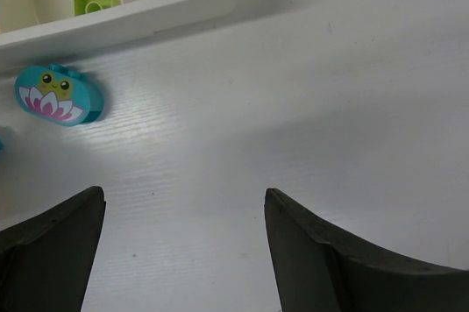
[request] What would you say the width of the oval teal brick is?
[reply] 3.8 cm.
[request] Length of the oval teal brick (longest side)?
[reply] 6.9 cm.
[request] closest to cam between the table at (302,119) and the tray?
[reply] The tray.
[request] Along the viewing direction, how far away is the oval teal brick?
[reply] 26.6 cm.
